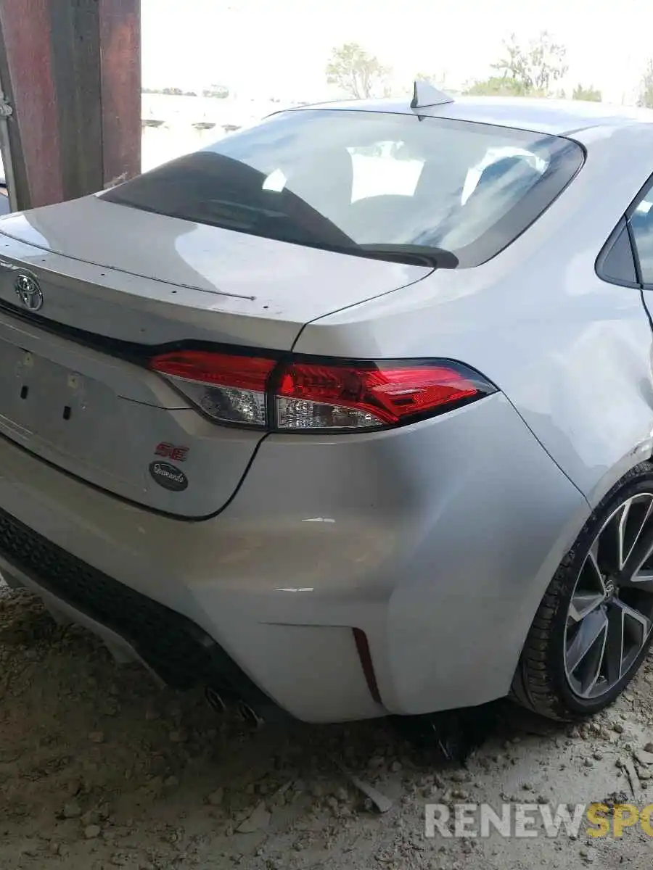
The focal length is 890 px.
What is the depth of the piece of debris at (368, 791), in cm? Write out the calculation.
Edges: (337, 765), (391, 808)
Real span ~ 15.6 cm
Apparent span = sqrt((391 - 337)**2 + (808 - 765)**2) = 69 px
Depth = focal length * real span / apparent span = 890 * 15.6 / 69 = 201.2 cm
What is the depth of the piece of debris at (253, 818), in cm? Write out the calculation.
Edges: (237, 832), (264, 804)
Real span ~ 8.5 cm
Apparent span = sqrt((264 - 237)**2 + (832 - 804)**2) = 39 px
Depth = focal length * real span / apparent span = 890 * 8.5 / 39 = 194.0 cm
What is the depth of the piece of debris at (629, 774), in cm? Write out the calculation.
Edges: (620, 755), (640, 797)
Real span ~ 11.3 cm
Apparent span = sqrt((640 - 620)**2 + (797 - 755)**2) = 47 px
Depth = focal length * real span / apparent span = 890 * 11.3 / 47 = 214.0 cm
